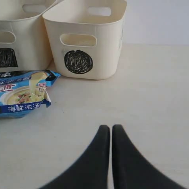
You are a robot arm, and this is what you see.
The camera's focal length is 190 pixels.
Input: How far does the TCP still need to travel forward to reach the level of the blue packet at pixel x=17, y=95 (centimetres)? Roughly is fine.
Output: 22
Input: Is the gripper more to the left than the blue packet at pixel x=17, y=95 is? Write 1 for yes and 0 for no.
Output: 0
